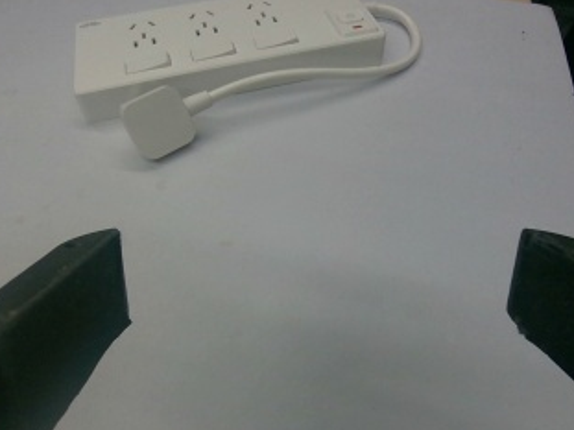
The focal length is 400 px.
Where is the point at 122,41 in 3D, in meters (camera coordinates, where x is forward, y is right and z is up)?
(0.279, -0.116, 0.122)

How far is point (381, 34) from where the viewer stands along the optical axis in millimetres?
279

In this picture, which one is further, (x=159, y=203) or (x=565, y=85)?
(x=565, y=85)

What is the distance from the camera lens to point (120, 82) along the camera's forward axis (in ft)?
0.831

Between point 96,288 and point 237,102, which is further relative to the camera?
point 237,102

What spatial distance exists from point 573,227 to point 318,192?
0.138 m

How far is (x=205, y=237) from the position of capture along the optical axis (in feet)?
0.703

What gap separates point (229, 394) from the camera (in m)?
0.169

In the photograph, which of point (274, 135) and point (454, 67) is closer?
point (274, 135)

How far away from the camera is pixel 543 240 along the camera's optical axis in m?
0.082

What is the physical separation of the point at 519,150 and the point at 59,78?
323 mm

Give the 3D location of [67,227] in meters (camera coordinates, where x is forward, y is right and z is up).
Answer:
(0.218, -0.121, -0.007)

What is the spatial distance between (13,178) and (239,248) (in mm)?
149

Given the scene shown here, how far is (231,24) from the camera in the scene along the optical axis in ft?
0.947

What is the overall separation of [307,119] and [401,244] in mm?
108

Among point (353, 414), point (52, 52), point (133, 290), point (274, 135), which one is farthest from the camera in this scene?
point (52, 52)

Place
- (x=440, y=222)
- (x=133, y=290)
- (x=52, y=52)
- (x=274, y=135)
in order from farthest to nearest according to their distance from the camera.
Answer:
(x=52, y=52) → (x=274, y=135) → (x=440, y=222) → (x=133, y=290)

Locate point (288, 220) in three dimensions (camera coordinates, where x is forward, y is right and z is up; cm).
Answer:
(22.0, 0.1, -0.3)

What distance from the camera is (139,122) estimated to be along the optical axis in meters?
0.227

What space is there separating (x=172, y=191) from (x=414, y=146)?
0.493 ft

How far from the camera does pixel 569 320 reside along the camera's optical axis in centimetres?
7.7

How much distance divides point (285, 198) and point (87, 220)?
111 millimetres

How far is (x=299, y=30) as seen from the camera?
0.283m
